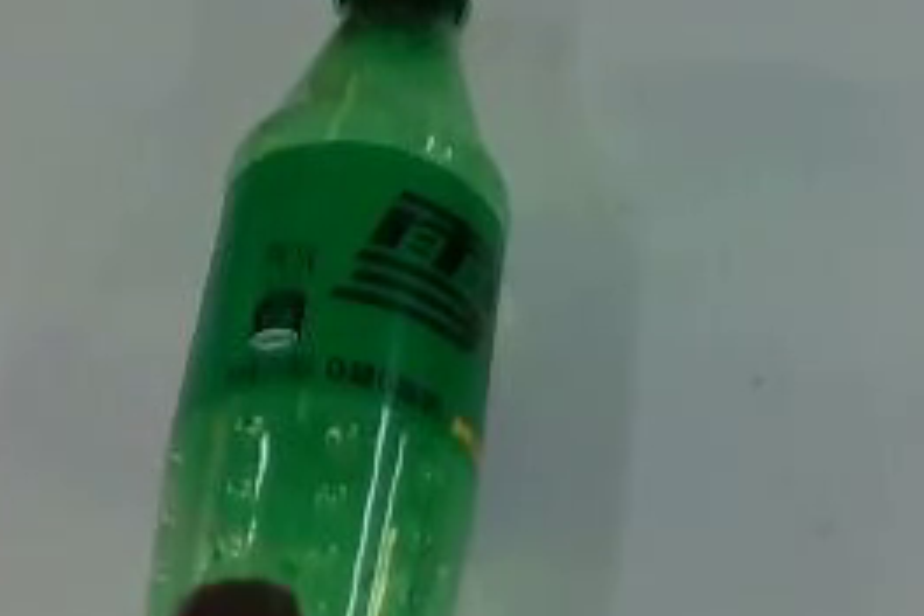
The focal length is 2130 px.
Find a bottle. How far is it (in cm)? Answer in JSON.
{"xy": [320, 481], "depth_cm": 38.1}
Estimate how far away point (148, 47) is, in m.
0.526
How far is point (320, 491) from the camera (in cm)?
38.0
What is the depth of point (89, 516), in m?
0.442
